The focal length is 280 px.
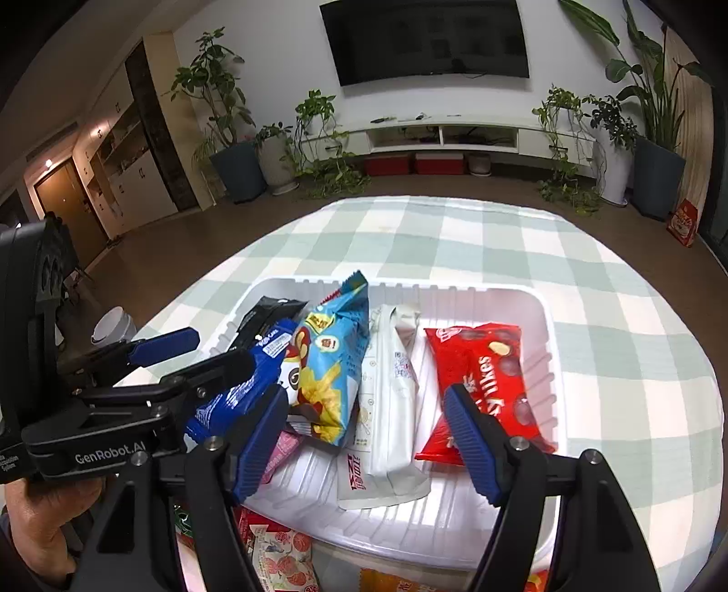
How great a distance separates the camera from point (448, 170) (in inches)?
66.92

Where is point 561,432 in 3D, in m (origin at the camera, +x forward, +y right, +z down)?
(0.120, 0.112, 0.066)

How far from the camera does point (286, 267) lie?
0.348 metres

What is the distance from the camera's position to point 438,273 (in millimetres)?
280

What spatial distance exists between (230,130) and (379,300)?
2499 millimetres

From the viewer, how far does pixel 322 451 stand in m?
0.172

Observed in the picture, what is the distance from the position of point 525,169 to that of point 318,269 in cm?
199.2

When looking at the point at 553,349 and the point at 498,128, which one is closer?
the point at 553,349

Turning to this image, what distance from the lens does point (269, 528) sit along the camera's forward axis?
0.127m

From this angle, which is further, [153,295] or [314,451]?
[153,295]

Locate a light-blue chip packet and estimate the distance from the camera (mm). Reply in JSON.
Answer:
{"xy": [332, 355], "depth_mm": 133}

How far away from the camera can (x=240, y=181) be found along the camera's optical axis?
200.6 centimetres

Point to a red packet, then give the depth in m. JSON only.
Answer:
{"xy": [482, 364], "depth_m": 0.149}

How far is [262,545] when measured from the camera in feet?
0.389

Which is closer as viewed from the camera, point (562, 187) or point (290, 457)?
point (290, 457)

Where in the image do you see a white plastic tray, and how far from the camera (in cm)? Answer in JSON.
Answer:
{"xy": [455, 285], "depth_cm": 22.0}

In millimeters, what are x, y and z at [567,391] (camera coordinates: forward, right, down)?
(162, 150, 56)

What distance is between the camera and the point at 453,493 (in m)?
0.138

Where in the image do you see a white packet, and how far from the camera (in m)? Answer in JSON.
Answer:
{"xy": [391, 401], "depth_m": 0.145}

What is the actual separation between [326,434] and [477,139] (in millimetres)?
2038

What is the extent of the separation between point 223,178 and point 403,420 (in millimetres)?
2593
